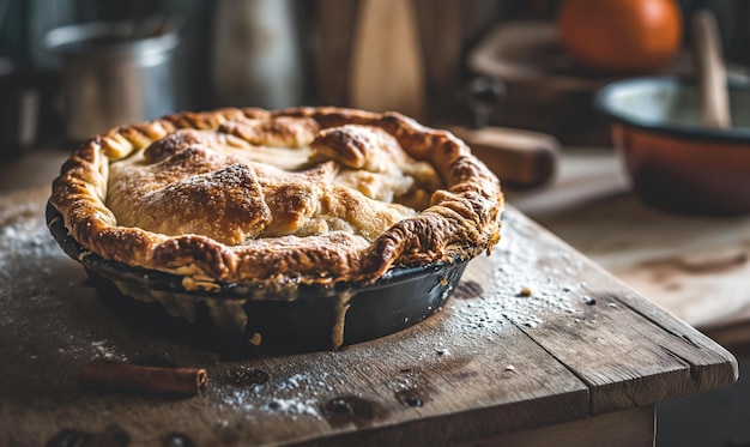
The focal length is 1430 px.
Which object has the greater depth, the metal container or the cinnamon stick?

metal container

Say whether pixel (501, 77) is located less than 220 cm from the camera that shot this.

yes

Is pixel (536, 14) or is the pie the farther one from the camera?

pixel (536, 14)

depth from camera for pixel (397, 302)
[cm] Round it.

76

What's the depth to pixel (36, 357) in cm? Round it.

75

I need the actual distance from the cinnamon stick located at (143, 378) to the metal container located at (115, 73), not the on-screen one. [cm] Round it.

56

